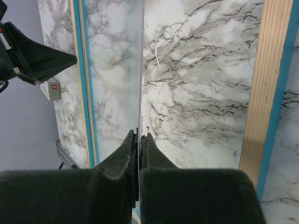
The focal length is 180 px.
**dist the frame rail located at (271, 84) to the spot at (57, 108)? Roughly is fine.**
63 cm

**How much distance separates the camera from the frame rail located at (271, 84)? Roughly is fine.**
12 cm

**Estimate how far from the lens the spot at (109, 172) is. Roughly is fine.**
7 cm

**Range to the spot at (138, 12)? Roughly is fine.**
22 cm

